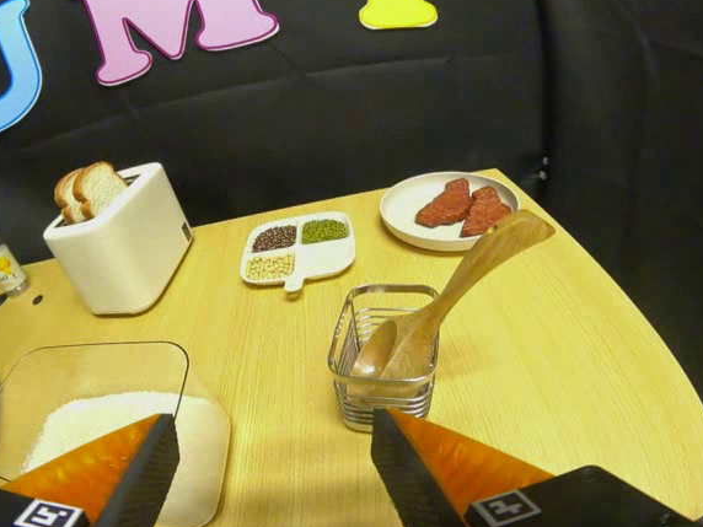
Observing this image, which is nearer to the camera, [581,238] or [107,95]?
[107,95]

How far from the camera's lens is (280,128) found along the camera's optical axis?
691mm

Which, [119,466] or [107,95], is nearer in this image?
[119,466]

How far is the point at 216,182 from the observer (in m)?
0.720

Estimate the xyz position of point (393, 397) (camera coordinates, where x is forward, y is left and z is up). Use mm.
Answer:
(273, -34, -110)

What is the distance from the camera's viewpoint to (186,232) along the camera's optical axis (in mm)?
600

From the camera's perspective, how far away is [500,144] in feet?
2.711

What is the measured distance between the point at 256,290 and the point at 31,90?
62.4 cm

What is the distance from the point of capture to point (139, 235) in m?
0.464

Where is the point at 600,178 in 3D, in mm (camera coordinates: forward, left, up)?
(728, -565, 196)

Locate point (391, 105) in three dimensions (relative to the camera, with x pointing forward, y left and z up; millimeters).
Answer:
(717, -91, 348)

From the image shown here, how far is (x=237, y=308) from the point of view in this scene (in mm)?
468

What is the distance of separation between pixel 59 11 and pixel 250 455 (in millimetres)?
838

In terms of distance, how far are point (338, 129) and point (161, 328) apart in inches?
20.49

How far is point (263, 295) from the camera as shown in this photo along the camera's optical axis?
1.592ft

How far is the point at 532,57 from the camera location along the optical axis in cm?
71.4

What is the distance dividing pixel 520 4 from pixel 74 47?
3.049ft

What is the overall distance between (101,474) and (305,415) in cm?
25.8

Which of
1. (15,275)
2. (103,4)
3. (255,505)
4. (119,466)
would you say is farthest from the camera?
(15,275)

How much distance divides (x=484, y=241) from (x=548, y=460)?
20.8 cm

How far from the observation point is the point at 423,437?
12.2cm

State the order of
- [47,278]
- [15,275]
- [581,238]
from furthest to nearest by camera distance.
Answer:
[581,238]
[47,278]
[15,275]

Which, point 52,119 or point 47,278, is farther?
point 47,278
